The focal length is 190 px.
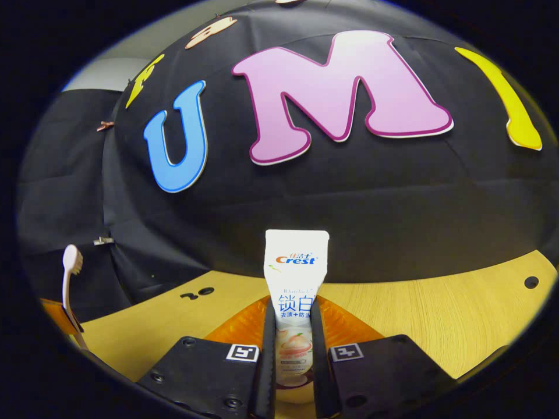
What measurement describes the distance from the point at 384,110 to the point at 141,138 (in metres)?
0.684

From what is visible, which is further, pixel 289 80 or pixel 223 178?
pixel 223 178

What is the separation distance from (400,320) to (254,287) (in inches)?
13.29

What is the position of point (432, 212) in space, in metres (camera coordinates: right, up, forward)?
(0.255, -0.003, 0.236)

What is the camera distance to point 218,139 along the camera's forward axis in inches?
14.24

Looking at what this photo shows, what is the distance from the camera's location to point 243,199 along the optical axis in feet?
1.266

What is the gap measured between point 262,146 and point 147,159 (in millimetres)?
439

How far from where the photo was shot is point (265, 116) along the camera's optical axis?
30.3 cm

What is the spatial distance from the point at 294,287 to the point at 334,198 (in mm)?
222

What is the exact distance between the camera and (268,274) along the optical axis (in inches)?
4.80

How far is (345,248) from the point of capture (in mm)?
330

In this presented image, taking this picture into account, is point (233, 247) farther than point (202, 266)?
No

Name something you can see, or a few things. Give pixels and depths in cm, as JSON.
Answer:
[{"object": "upright toothpaste", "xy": [294, 274], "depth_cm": 12.0}]

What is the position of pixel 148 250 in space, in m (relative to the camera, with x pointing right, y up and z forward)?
(-0.565, -0.191, 0.640)

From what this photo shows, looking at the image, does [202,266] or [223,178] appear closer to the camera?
[223,178]

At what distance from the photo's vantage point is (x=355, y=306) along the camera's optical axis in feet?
0.907

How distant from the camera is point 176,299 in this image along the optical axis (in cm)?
39.7

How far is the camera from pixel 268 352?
0.062m
